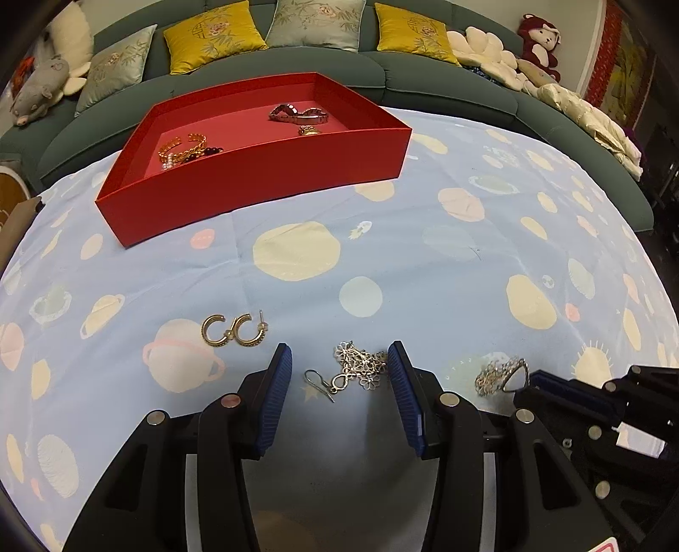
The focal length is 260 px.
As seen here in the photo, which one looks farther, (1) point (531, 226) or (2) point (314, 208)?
(1) point (531, 226)

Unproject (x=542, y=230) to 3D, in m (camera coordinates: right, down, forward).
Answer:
(0.203, -0.055, 0.205)

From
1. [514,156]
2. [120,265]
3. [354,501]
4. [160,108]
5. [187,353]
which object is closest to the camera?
[354,501]

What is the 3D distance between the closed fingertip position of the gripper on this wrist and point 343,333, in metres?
0.011

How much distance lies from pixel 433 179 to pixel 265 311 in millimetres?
191

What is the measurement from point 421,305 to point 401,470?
9.1 centimetres

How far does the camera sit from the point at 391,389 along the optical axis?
0.392 feet

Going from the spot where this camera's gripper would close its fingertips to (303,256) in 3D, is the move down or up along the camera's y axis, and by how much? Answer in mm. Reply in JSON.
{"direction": "up", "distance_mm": 52}

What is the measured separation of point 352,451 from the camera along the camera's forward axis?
10.2 cm

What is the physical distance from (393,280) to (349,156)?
9.9 centimetres

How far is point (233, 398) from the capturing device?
3.04 inches

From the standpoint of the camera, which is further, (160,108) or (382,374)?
(160,108)

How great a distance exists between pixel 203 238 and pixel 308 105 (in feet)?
0.906

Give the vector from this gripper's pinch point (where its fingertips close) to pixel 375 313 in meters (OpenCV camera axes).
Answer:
(0.019, -0.020, 0.011)

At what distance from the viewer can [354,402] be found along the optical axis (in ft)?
0.378

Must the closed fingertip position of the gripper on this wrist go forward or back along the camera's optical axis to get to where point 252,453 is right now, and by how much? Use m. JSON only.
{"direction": "back", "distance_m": 0.067}

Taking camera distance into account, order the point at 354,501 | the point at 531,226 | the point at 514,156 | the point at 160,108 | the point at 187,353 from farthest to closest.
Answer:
1. the point at 514,156
2. the point at 160,108
3. the point at 531,226
4. the point at 187,353
5. the point at 354,501

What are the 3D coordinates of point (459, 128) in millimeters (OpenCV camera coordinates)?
(183, -242, 323)

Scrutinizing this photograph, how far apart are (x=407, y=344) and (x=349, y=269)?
0.056m

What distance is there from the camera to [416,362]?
128 mm

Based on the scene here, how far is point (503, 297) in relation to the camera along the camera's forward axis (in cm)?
15.4

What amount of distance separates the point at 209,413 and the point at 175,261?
12.2cm

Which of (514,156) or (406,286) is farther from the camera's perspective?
(514,156)

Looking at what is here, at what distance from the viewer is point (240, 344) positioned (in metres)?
0.126

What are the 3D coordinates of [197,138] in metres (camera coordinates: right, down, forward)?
(-0.170, -0.173, 0.241)

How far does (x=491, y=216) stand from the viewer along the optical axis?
20.3cm

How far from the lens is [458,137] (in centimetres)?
29.7
